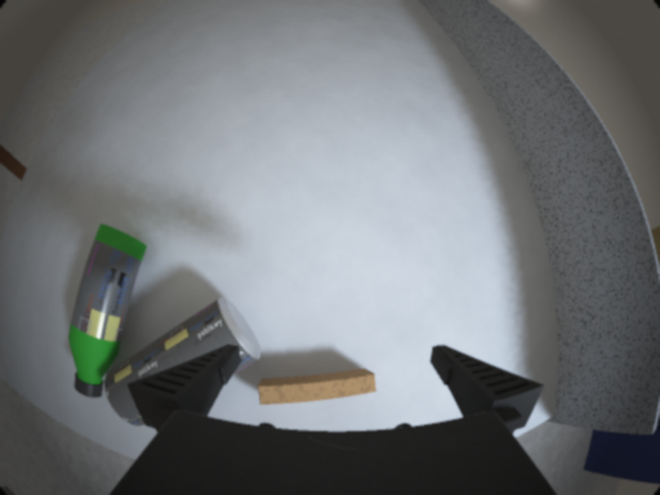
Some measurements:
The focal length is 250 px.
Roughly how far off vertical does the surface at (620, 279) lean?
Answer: 0°.
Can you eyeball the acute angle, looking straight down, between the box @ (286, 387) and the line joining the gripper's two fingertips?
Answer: 6°.
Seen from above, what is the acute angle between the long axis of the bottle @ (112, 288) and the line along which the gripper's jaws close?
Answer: 79°.
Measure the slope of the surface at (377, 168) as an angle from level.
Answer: 0°.
